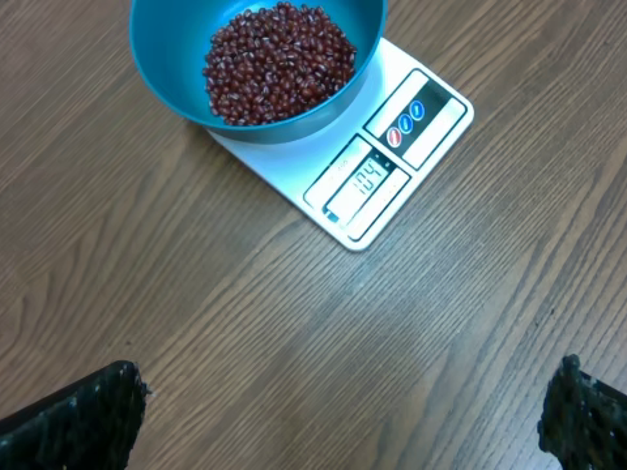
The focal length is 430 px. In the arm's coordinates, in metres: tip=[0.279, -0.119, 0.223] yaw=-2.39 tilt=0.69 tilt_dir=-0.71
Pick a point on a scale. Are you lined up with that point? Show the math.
Scale: pixel (346, 171)
Going straight down, the gripper lands at: (376, 350)
Gap right in the image: about -0.022 m
Gap up in the image: about 0.134 m
Image right, in the arm's axes = (cos(yaw), sin(yaw)) = (cos(-2.39), sin(-2.39)) = (-0.731, -0.683)
Image up, in the arm's axes = (-sin(yaw), cos(yaw)) = (0.683, -0.731)
Move = gap right * image right + gap up * image up = -0.022 * (-0.731, -0.683) + 0.134 * (0.683, -0.731) = (0.108, -0.083) m
Goal = tip + move = (0.279, -0.119) + (0.108, -0.083) = (0.387, -0.202) m
Distance to move = sqrt(0.108^2 + (-0.083)^2) = 0.136 m
Lined up (within 0.02 m)? 0.136 >= 0.02, so no
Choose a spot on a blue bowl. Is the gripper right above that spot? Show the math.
Blue bowl: pixel (173, 26)
Going straight down, the gripper lands at: (376, 350)
Gap right in the image: about -0.143 m
Gap up in the image: about 0.227 m
Image right, in the arm's axes = (cos(yaw), sin(yaw)) = (cos(-2.39), sin(-2.39)) = (-0.731, -0.683)
Image up, in the arm's axes = (-sin(yaw), cos(yaw)) = (0.683, -0.731)
Move = gap right * image right + gap up * image up = -0.143 * (-0.731, -0.683) + 0.227 * (0.683, -0.731) = (0.260, -0.068) m
Goal = tip + move = (0.279, -0.119) + (0.260, -0.068) = (0.539, -0.187) m
Distance to move = sqrt(0.260^2 + (-0.068)^2) = 0.269 m
Lined up (within 0.02 m)? 0.269 >= 0.02, so no
